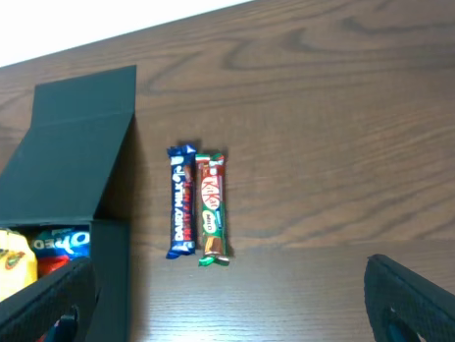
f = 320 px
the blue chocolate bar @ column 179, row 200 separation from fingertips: 31.9 centimetres
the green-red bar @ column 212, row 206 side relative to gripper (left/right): left
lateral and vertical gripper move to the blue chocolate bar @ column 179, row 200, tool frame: left by 6.0 centimetres and down by 14.2 centimetres
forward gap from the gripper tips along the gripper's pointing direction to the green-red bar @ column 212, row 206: 26.6 centimetres
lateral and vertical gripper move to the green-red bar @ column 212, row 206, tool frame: left by 1.8 centimetres and down by 14.2 centimetres
